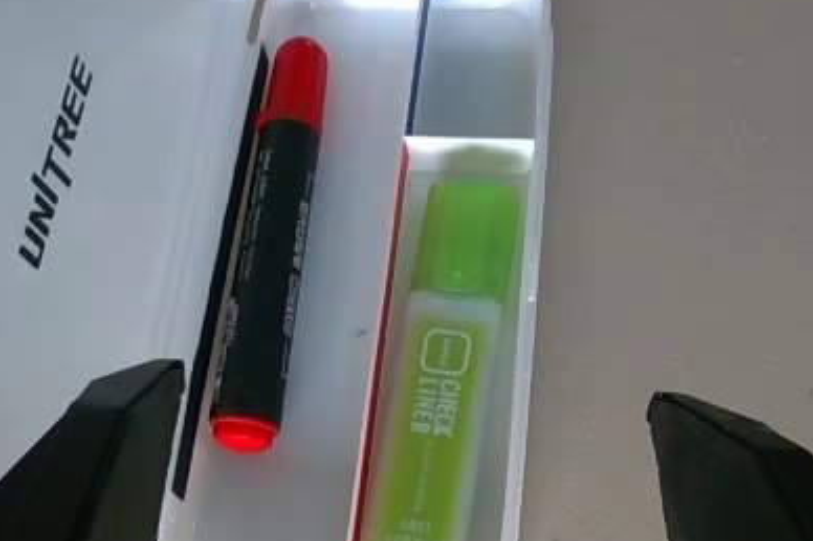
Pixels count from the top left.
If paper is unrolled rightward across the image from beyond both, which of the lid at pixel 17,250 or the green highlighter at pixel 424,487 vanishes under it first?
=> The lid
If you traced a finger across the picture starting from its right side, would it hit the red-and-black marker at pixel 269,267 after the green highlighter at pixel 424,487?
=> Yes
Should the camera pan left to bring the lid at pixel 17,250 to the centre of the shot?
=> Yes
